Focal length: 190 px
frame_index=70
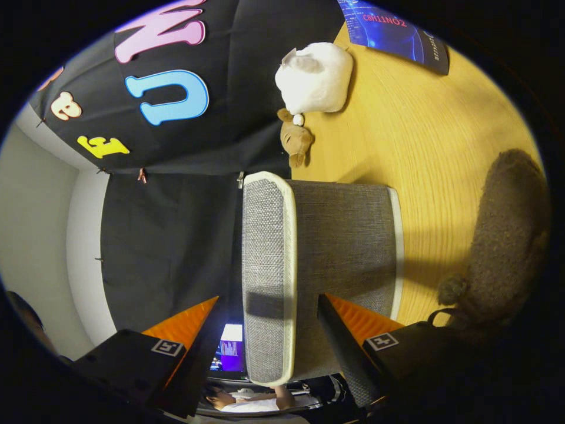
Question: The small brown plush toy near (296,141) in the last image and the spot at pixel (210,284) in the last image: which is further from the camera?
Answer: the spot at pixel (210,284) in the last image

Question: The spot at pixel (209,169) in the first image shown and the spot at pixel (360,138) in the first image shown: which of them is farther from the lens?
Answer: the spot at pixel (209,169) in the first image shown

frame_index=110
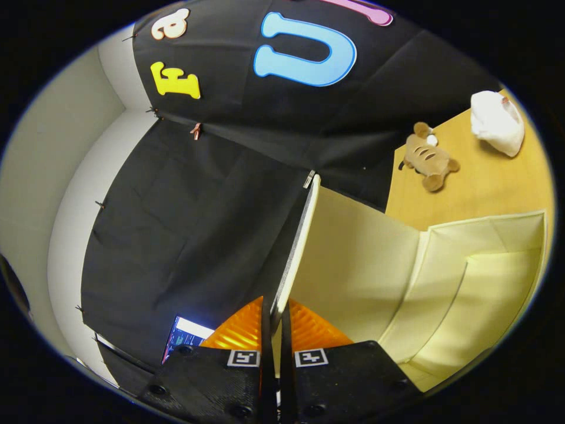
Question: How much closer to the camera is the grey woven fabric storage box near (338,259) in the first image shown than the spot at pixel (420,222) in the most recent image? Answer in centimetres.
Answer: 22.8 centimeters

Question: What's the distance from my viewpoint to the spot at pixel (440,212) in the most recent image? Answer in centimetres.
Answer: 34.4 centimeters

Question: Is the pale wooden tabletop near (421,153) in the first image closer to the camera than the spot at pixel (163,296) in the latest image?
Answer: yes

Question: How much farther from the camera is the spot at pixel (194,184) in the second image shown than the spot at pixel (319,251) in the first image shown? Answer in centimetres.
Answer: 79.9 centimeters

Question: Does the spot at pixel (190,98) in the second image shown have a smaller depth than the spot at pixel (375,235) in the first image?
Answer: no

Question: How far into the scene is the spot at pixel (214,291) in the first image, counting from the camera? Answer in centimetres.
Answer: 101.3 centimeters

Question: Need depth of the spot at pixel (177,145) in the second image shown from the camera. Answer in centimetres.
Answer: 104.3 centimeters

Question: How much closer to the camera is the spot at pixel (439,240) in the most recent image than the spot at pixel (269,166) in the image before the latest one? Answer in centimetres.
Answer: 86.1 centimeters

